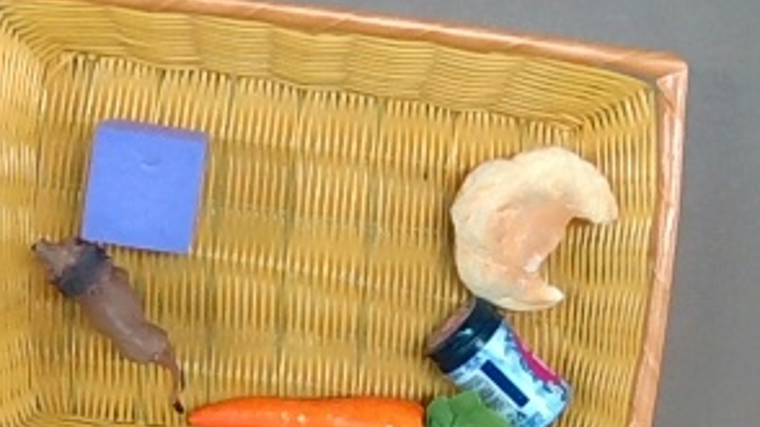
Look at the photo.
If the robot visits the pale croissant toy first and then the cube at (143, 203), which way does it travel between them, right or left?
left
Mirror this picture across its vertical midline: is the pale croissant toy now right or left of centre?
left
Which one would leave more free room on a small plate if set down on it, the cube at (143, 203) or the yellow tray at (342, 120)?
the cube
